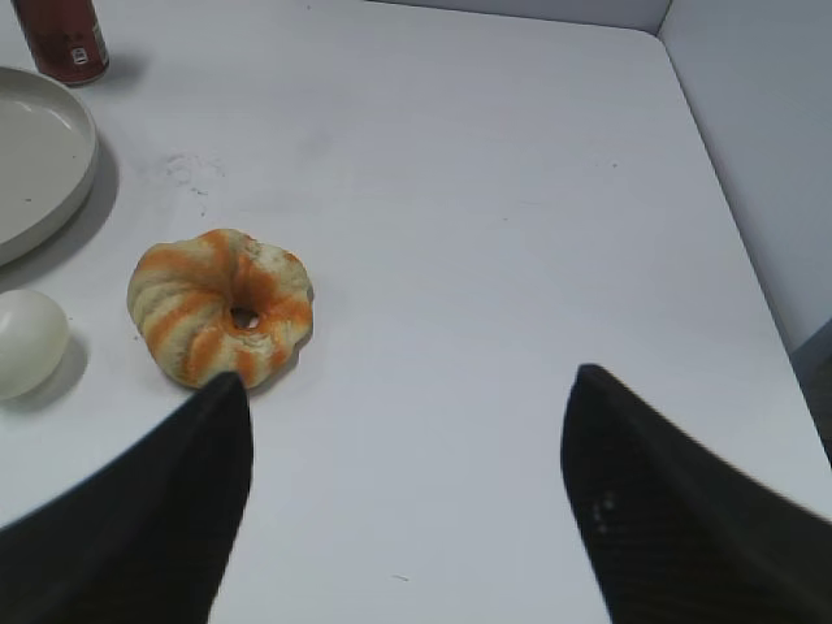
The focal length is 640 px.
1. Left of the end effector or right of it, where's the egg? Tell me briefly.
Relative to the end effector, the egg falls on the left.
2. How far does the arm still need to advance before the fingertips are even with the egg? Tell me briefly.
Looking down the gripper's axis, the fingertips are behind the egg by 8.0 in.
